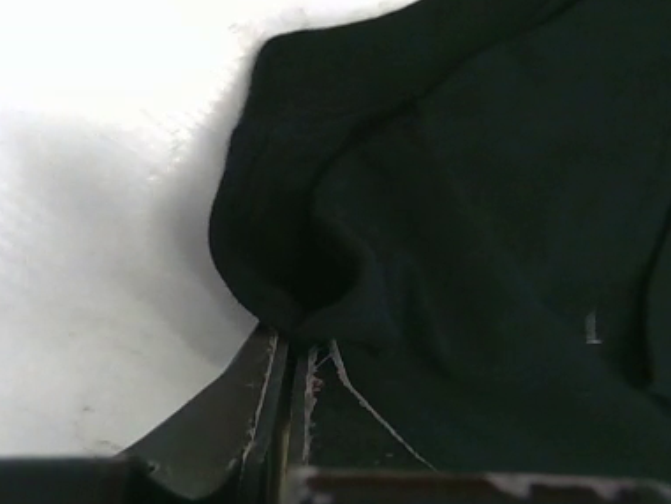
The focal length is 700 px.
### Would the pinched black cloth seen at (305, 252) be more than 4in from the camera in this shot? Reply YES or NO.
YES

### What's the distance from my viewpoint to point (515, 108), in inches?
That's 8.0in.

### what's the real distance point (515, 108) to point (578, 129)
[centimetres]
About 2.5cm.

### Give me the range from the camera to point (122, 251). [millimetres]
Somewhere near 171mm.

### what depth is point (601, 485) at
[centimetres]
Point (601, 485) sits about 3.3cm away.

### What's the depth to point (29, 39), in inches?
Point (29, 39) sits about 6.1in away.

